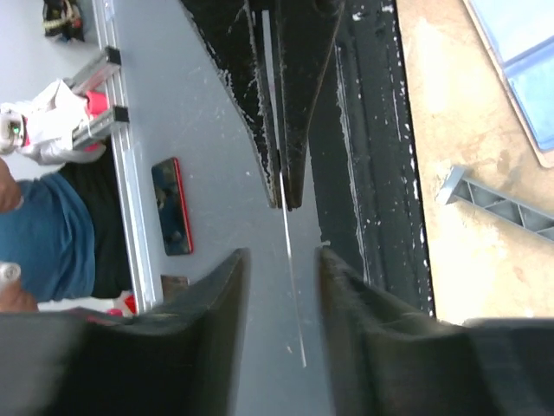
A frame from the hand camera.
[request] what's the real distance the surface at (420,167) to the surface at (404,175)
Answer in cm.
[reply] 1.5 centimeters
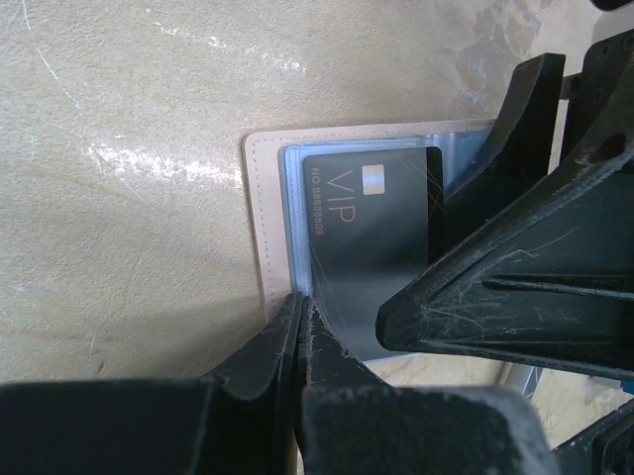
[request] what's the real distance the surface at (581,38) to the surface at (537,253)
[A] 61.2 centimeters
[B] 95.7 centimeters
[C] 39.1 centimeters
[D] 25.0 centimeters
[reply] [D] 25.0 centimeters
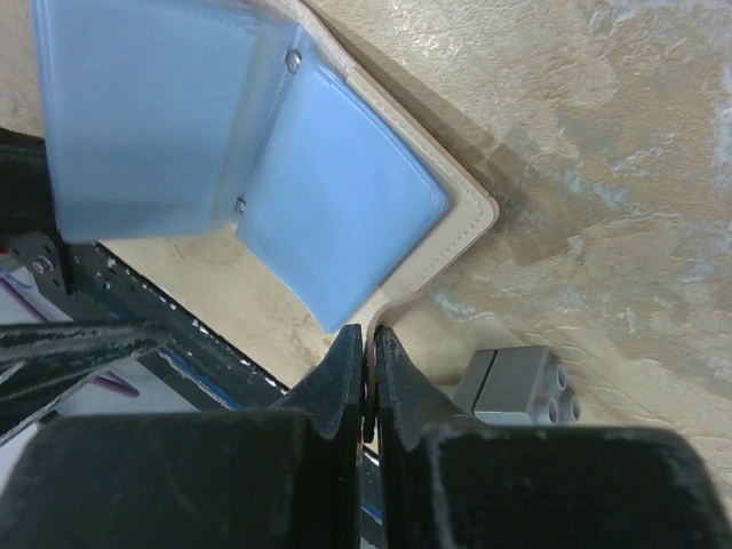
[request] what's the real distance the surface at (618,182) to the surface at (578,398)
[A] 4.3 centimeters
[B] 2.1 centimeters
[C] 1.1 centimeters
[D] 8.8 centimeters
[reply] [D] 8.8 centimeters
